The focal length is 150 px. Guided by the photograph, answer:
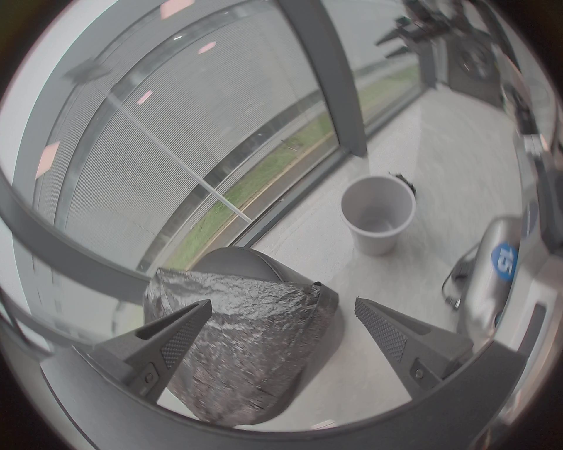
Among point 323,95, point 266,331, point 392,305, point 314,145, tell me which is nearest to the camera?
point 266,331

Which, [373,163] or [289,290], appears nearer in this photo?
[289,290]

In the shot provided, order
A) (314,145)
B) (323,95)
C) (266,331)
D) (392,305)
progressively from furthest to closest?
(314,145) → (323,95) → (392,305) → (266,331)

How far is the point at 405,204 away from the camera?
1.273ft

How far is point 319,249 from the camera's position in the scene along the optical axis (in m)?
0.658

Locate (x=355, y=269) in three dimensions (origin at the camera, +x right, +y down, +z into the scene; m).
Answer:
(0.288, 0.173, 0.544)

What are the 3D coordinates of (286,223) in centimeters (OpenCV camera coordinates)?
(2.9, -0.7, 81.3)

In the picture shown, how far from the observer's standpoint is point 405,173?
61.1 centimetres

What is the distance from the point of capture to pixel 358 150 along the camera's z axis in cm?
74.6

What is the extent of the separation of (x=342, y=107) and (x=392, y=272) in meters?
0.755

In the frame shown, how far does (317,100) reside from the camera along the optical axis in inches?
24.00

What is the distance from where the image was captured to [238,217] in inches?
31.18

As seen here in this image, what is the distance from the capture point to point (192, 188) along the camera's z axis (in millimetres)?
581

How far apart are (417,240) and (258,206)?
75.8 cm

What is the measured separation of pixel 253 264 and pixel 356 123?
2.565 feet

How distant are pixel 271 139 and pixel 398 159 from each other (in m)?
0.681

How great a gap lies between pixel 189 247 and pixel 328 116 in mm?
1016

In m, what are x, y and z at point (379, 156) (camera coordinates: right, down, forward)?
(0.561, -0.398, 0.734)

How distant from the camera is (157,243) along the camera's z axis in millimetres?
603

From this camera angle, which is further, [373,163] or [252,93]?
[373,163]

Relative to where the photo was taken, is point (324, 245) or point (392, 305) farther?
point (324, 245)

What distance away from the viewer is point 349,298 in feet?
1.657

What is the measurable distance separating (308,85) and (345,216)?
634mm
